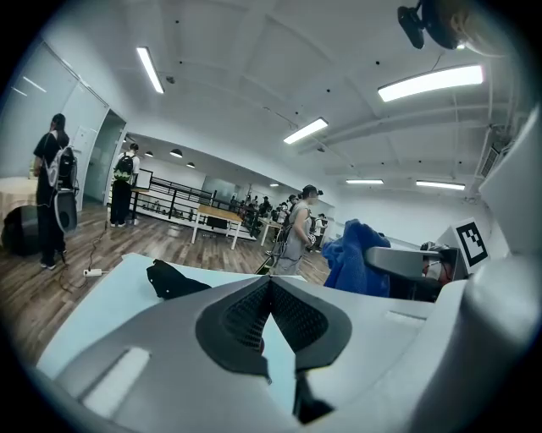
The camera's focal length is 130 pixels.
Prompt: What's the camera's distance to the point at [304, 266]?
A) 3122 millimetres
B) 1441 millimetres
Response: A

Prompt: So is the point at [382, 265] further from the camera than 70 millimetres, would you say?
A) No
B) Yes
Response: B

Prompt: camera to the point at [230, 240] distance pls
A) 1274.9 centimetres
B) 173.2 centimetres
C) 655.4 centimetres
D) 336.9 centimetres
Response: D

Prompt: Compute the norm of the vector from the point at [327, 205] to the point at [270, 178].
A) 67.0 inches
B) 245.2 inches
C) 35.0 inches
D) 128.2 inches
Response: D

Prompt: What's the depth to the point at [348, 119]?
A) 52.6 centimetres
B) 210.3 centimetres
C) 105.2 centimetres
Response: B

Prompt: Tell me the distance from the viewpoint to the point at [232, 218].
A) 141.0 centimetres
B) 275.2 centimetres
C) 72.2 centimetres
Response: B

